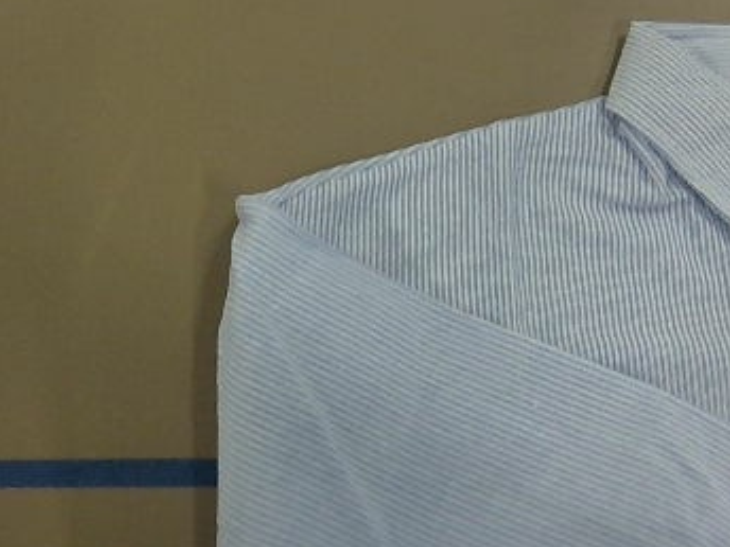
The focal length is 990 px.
If you measured straight from the spot at <310, 473> to the spot at <60, 316> with a ruler, what would you get?
Options: 13.3 centimeters | 8.9 centimeters
Answer: 8.9 centimeters
Depth to the spot at <455, 391>, please.
Options: 56.5 centimeters | 29.9 centimeters
Answer: 29.9 centimeters
Checking: how far is the spot at <597, 293> from the spot at <455, 391>?
Options: 2.5 centimeters | 5.6 centimeters | 3.8 centimeters
Answer: 5.6 centimeters
How far away from the viewer does the spot at <310, 473> sit?
Options: 41.3 centimeters | 59.2 centimeters | 28.8 centimeters
Answer: 28.8 centimeters
The spot at <60, 316> is how far from the camera?
Options: 42.1 centimeters | 29.8 centimeters | 59.4 centimeters | 21.1 centimeters
Answer: 29.8 centimeters
What's the 3D distance the spot at <641, 75> to the spot at <499, 149>?
Options: 2.8 centimeters | 5.9 centimeters
Answer: 5.9 centimeters
Distance of the spot at <499, 149> from the lens?
Options: 62.8 centimeters | 32.8 centimeters
Answer: 32.8 centimeters
How far is the spot at <597, 293> from me, looking through this camera?
Options: 31.5 centimeters | 22.4 centimeters | 44.4 centimeters
Answer: 31.5 centimeters
